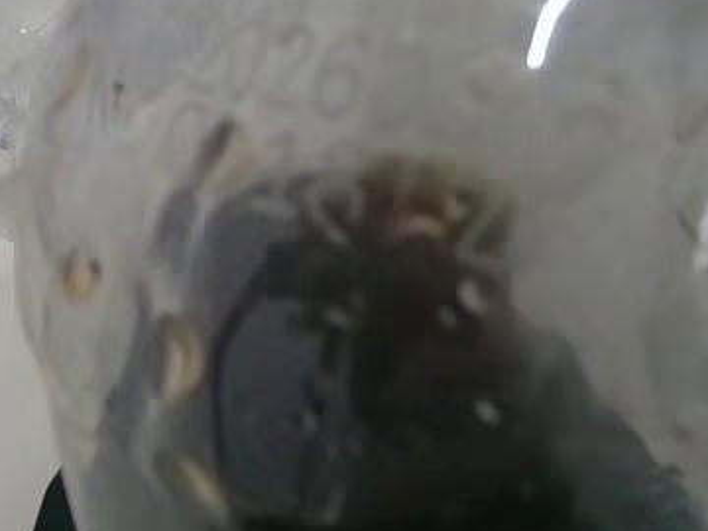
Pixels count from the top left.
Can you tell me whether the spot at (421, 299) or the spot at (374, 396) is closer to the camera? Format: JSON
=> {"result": "spot at (374, 396)"}
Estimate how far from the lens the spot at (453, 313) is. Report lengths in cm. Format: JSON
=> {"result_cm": 12.9}
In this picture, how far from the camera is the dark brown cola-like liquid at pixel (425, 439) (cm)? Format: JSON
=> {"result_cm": 9.3}
